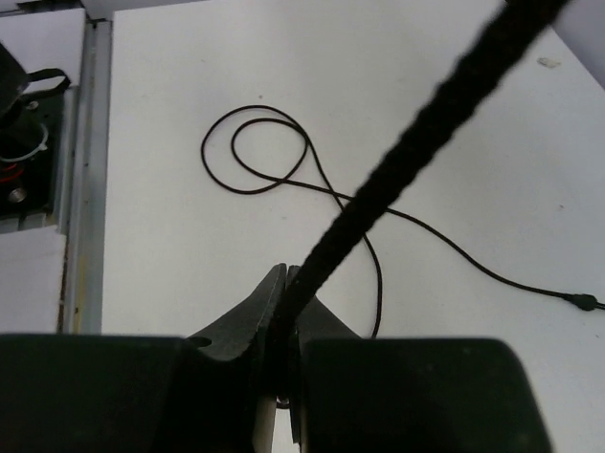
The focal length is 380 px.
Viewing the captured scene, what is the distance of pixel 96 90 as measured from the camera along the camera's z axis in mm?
545

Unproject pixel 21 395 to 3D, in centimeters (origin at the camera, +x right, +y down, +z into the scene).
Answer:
(-2.3, 1.4, 3.0)

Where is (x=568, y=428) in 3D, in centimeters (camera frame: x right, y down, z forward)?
(23.7, 18.1, 32.8)

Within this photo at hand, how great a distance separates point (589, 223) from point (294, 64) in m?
0.440

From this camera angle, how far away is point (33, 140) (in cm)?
45.6

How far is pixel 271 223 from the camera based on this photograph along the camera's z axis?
0.429m

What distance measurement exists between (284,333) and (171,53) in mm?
601

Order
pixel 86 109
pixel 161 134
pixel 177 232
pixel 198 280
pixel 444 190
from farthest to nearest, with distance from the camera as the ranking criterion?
pixel 86 109
pixel 161 134
pixel 444 190
pixel 177 232
pixel 198 280

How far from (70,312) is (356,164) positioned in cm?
35.9

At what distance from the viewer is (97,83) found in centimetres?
55.2

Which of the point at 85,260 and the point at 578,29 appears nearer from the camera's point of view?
the point at 85,260

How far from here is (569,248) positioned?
0.414 metres

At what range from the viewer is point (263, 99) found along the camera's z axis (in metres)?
0.524

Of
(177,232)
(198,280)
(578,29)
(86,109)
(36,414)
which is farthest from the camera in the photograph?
(578,29)

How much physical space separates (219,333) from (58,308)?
0.381 metres

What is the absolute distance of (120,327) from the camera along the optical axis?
370mm

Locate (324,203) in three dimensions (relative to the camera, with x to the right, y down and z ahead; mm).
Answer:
(25, -27, 443)

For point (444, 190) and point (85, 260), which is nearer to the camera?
point (85, 260)

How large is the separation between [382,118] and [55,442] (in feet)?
1.719

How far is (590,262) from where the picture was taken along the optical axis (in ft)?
1.334

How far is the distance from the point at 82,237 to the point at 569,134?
0.626 metres

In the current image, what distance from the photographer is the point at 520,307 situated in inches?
15.04

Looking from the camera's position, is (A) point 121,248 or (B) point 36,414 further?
(A) point 121,248
